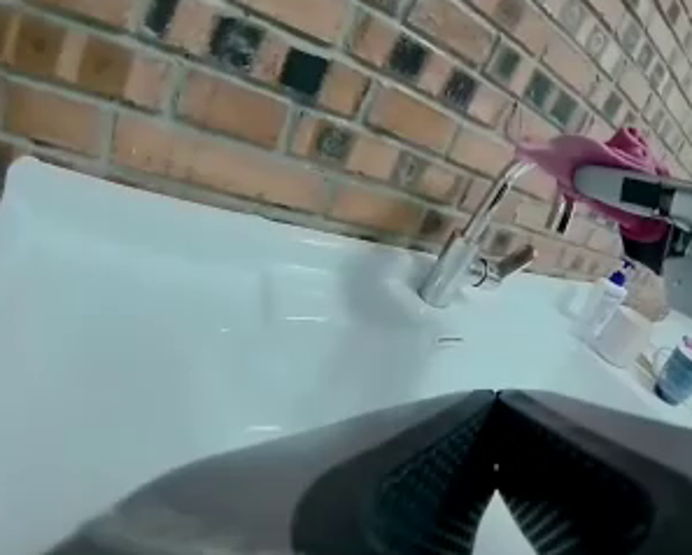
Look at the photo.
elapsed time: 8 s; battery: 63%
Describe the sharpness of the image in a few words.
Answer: Slightly soft and blurry
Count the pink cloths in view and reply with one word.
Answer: One
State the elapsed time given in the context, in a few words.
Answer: 8 s
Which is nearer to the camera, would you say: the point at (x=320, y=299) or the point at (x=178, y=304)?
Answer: the point at (x=178, y=304)
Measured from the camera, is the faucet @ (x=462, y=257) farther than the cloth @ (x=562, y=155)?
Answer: yes
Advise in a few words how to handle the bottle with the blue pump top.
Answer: Grip its body, keep it upright
